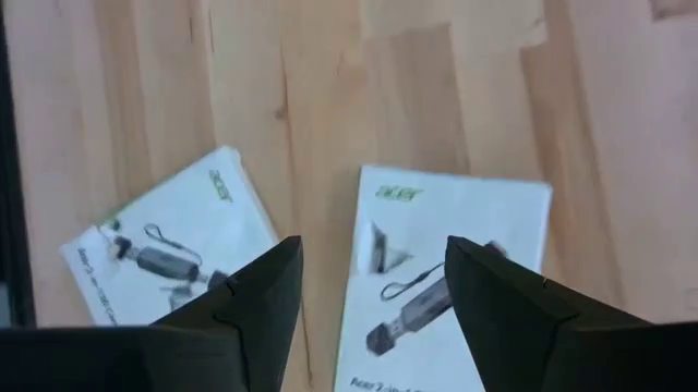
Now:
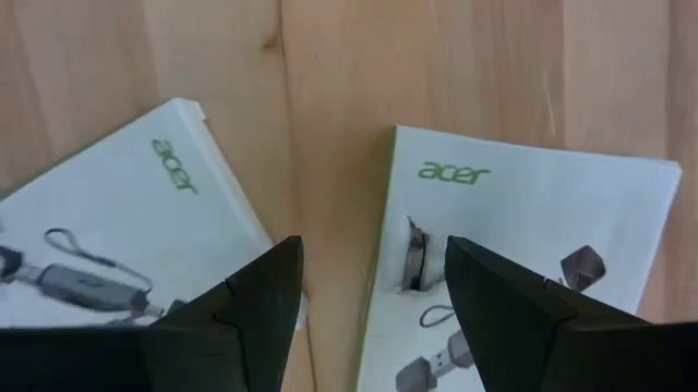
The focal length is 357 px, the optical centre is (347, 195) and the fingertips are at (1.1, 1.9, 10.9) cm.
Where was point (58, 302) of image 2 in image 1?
[147, 272]
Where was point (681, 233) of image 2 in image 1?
[561, 228]
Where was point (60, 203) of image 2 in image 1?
[155, 208]
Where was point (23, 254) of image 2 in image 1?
[130, 241]
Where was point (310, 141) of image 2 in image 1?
[305, 174]
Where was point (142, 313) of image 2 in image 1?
[195, 279]
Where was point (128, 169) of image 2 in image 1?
[194, 187]
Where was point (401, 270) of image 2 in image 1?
[368, 259]
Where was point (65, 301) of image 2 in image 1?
[152, 271]
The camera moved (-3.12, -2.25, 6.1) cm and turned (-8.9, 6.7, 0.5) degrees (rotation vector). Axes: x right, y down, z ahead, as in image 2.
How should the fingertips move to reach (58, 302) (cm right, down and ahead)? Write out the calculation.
Same point in image 1: (147, 272)
Lens distortion: small
Without the rotation = (147, 272) rotated by (8.9, -6.7, -0.5) degrees = (94, 221)
Parallax in y = 221 - 302 = -81 px
Pixels from centre = 221 - 195 = 26 px
Depth = (focal length * move down - pixels from centre * move ahead) / parallax = (357 * (-2.25) - 26 * 6.1) / (-81) = (-803.25 - 158.6) / (-81) = -961.85 / (-81) = 11.9 cm
Right of the camera: about -9.8 cm
Down from the camera: about 3.6 cm
From the fingertips = (right, down, depth) - fingertips = (-9.8, 3.6, 11.9) - (1.1, 1.9, 10.9) = (-10.9, 1.7, 1.0) cm
Between the fingers? no
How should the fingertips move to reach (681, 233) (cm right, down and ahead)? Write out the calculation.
Same point in image 1: (561, 228)
Lens distortion: small
Without the rotation = (561, 228) rotated by (8.9, -6.7, -0.5) degrees = (507, 170)
Parallax in x = 507 - 681 = -174 px
Pixels from centre = 507 - 347 = 160 px
Depth = (focal length * move right - pixels from centre * move ahead) / parallax = (357 * (-3.12) - 160 * 6.1) / (-174) = (-1113.84 - 976) / (-174) = -2089.84 / (-174) = 12.0 cm
Right of the camera: about 11.4 cm
Down from the camera: about 1.3 cm
From the fingertips = (right, down, depth) - fingertips = (11.4, 1.3, 12.0) - (1.1, 1.9, 10.9) = (10.3, -0.6, 1.1) cm
Between the fingers? no
